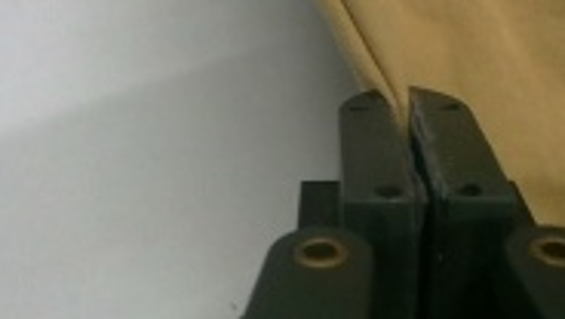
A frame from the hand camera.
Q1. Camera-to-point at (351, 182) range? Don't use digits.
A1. three inches

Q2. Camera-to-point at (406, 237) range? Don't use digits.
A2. three inches

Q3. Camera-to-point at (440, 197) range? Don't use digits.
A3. three inches

